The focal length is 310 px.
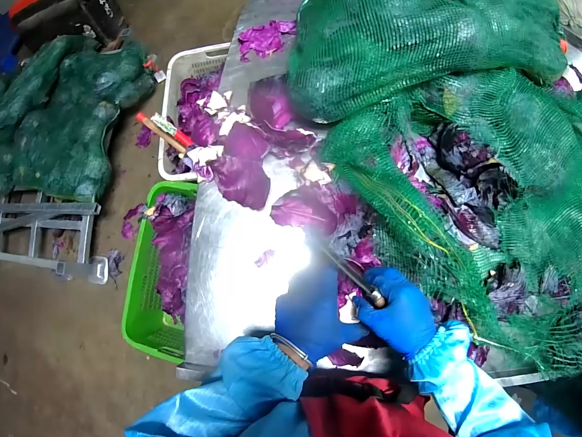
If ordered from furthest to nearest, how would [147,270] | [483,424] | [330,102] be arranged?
[147,270], [330,102], [483,424]

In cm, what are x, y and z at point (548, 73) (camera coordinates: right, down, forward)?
(51.1, -32.2, 42.7)

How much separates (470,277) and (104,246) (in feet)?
4.448

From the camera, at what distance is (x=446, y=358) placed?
29.0cm

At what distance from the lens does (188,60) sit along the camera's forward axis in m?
1.154

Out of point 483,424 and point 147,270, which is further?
point 147,270

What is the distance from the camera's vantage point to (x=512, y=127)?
17.14 inches

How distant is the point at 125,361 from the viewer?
111.2 centimetres

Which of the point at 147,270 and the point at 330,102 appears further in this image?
the point at 147,270

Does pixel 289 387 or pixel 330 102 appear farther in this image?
pixel 330 102

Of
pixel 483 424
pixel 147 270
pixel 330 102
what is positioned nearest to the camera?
pixel 483 424

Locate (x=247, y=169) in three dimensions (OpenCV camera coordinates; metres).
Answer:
(-0.074, -0.084, 0.523)

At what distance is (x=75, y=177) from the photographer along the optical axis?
1.017m

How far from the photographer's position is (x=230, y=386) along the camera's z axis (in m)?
0.304

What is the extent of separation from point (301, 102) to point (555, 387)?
99.1cm

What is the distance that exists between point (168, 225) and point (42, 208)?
2.084 feet

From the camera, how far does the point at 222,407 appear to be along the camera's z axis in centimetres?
29.5

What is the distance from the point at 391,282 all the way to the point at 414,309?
0.044 m

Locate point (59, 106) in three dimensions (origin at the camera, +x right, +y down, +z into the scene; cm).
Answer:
(-107.0, -54.7, 108.4)

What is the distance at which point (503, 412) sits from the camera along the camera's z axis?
249 millimetres

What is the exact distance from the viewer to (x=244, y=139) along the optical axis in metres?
0.500

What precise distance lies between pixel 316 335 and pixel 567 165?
21.59 inches

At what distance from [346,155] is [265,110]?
0.152 m
